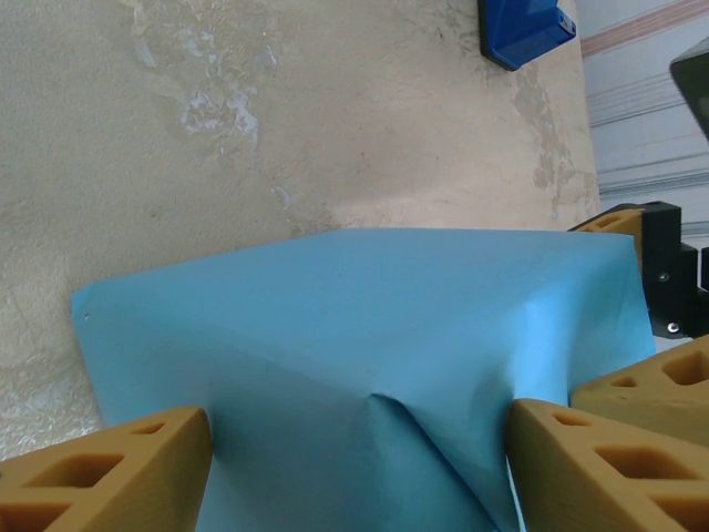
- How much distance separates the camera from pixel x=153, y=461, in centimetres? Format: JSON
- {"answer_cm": 6.9}
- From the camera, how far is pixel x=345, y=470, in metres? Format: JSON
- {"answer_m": 0.075}
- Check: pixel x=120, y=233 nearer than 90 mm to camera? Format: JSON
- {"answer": false}
